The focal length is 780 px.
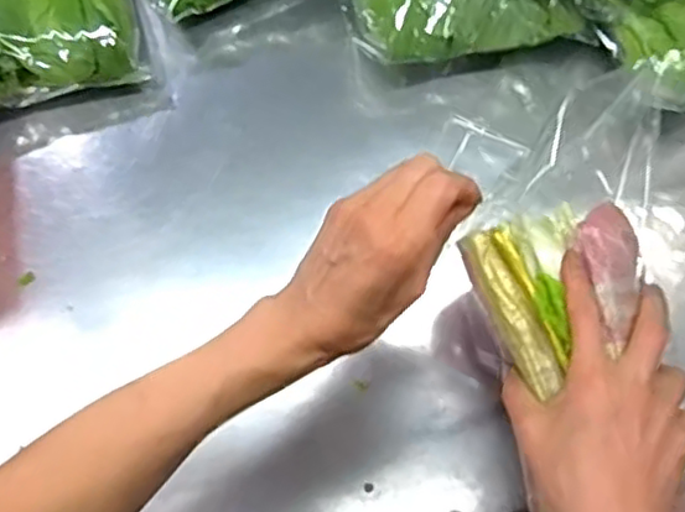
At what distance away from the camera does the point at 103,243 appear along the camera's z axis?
616 millimetres

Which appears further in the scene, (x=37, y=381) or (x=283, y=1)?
(x=283, y=1)

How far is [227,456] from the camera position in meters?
0.573

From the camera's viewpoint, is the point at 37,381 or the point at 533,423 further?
the point at 37,381

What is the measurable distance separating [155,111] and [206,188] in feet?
0.282

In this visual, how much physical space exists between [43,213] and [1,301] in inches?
3.04

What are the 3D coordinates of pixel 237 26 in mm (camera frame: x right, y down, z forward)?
(-97, -212, 694)

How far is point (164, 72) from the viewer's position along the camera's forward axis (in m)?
0.670

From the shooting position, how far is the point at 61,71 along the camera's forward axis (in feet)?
2.014

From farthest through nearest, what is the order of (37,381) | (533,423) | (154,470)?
(37,381), (533,423), (154,470)

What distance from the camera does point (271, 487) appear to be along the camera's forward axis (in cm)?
56.9

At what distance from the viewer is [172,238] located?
623mm

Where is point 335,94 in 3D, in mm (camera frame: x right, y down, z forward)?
(-7, -148, 694)

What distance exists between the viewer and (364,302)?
1.325 ft

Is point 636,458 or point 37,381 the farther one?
point 37,381

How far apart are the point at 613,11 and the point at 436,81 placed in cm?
15.4

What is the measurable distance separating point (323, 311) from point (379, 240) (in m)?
0.049

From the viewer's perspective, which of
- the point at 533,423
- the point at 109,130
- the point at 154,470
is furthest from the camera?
the point at 109,130

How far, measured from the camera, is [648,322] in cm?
47.0

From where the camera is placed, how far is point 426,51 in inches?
24.23

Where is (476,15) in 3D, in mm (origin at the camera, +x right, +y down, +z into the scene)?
(105, -191, 603)

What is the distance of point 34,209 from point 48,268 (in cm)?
5.5

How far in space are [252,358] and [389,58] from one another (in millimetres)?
310
